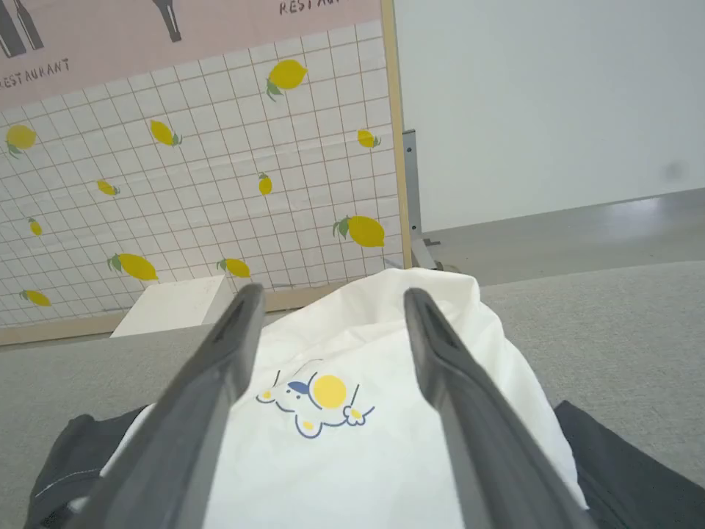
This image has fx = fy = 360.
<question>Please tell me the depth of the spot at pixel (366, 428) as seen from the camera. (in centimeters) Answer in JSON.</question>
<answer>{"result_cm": 22.7}</answer>
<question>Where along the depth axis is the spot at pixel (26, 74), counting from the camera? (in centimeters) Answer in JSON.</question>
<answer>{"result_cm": 64.1}</answer>
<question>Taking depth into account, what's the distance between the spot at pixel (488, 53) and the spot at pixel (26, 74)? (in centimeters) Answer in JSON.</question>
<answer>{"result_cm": 98.0}</answer>
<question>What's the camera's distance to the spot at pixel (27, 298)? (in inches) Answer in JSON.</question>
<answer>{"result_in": 36.8}</answer>
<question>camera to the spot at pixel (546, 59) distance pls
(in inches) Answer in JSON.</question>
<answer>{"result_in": 33.4}</answer>
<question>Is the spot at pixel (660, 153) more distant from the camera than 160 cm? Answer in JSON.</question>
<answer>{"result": false}</answer>
